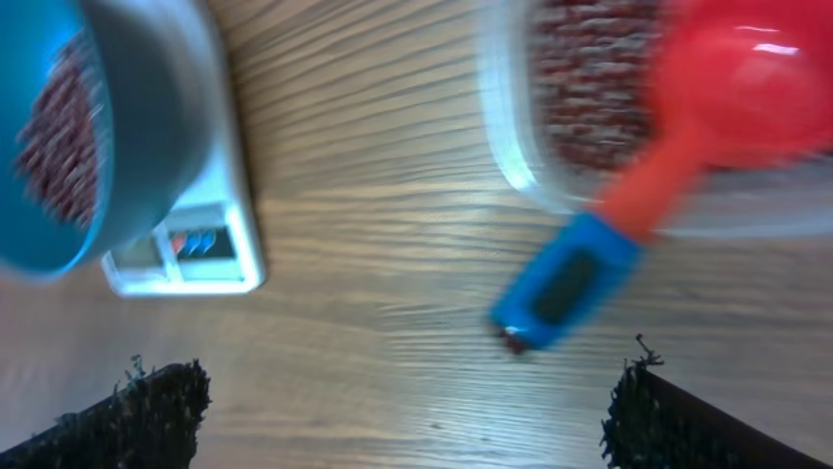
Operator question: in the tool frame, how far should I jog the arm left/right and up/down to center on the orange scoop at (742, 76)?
Right: 0.11 m / up: 0.06 m
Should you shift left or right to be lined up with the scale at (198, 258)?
Left
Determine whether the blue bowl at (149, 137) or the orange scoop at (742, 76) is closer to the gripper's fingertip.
The orange scoop
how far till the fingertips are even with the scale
About 0.19 m
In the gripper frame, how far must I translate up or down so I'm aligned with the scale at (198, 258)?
Down: 0.07 m
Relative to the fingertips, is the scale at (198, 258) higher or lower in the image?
Higher
